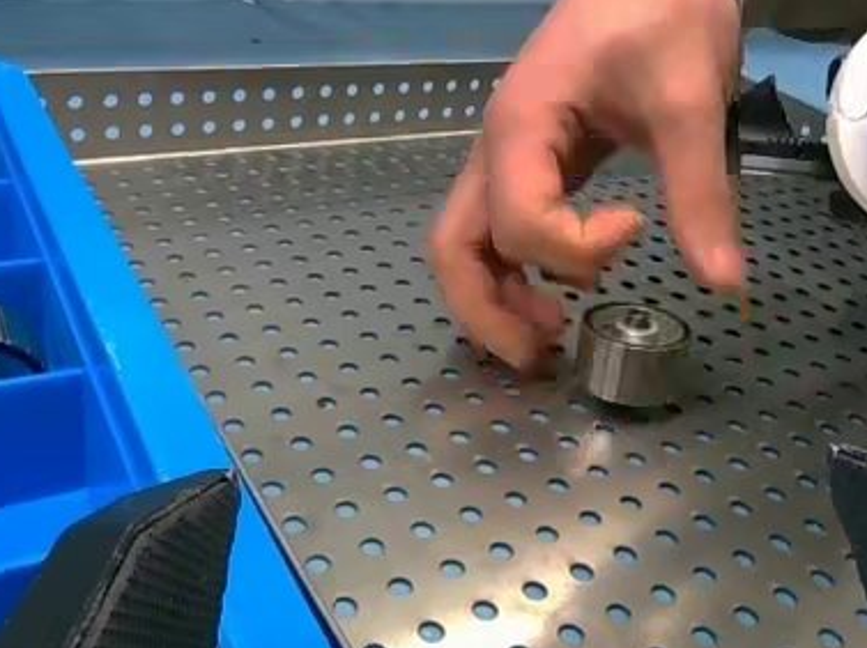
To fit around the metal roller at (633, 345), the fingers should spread 0.040 metres.
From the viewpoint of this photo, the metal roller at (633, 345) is 0.320 metres away.
